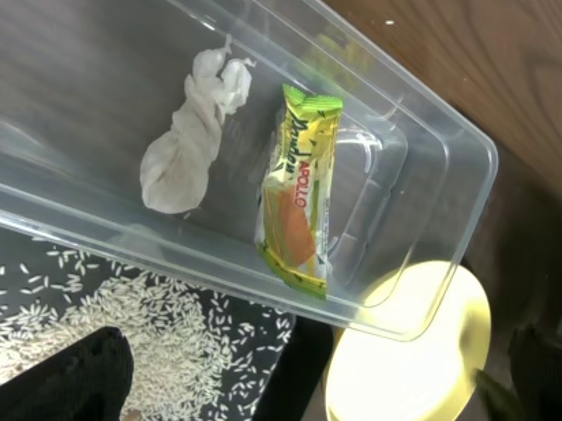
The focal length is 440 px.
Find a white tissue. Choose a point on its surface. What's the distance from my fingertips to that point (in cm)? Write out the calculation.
Where the fingertips would meet: pixel (312, 349), depth ≈ 9.5 cm
White tissue: pixel (182, 153), depth ≈ 24.7 cm
Forward = object depth - fingertip depth = 24.7 - 9.5 = 15.2 cm
Right of the fingertips ≈ -7.4 cm
Down from the fingertips ≈ -5.6 cm
Straight-line distance = √(forward² + right² + down²) = √(15.2² + (-7.4)² + (-5.6)²) = 17.8 cm
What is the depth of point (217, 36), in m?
0.27
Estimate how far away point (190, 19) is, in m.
0.26
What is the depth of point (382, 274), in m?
0.33
